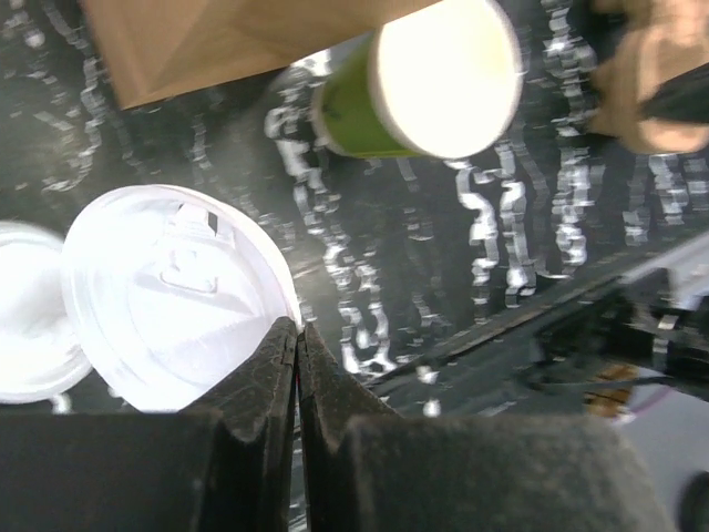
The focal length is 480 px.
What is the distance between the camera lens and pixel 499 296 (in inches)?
17.41

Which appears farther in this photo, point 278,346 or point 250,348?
point 250,348

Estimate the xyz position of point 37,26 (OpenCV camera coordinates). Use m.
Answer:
(-0.177, -0.134, 0.248)

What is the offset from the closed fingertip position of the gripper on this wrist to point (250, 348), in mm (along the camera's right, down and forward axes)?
(-16, 8, 8)

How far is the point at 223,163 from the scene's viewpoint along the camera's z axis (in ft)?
1.012

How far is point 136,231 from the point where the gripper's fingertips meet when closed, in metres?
0.059

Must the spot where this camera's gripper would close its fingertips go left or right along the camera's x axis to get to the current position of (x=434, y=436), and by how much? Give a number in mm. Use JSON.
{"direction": "right", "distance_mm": 24}

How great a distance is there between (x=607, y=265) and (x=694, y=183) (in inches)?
6.47

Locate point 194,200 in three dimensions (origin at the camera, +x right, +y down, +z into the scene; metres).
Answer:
(-0.048, -0.020, 0.140)

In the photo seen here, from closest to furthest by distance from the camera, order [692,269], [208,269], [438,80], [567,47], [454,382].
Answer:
[208,269], [438,80], [454,382], [567,47], [692,269]

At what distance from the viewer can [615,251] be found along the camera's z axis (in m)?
0.518

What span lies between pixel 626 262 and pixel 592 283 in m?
0.056

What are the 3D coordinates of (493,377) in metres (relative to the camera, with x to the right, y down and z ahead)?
(0.125, 0.101, 0.449)

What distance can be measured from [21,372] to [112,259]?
5.69 inches

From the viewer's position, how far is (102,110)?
10.58 inches

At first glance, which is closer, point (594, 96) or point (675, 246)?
point (594, 96)

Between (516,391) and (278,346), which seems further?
(516,391)

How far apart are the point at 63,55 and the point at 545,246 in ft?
1.361

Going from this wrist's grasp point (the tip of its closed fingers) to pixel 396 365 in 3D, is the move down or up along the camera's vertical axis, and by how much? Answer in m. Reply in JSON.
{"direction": "down", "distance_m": 0.061}

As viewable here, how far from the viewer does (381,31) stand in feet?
0.777

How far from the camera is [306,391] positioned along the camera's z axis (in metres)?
0.087

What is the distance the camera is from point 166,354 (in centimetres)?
16.1

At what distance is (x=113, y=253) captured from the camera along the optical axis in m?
0.150

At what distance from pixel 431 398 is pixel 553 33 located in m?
0.340

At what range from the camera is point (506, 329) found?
17.77 inches

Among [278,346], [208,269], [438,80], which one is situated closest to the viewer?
[278,346]

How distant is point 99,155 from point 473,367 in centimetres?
34.2
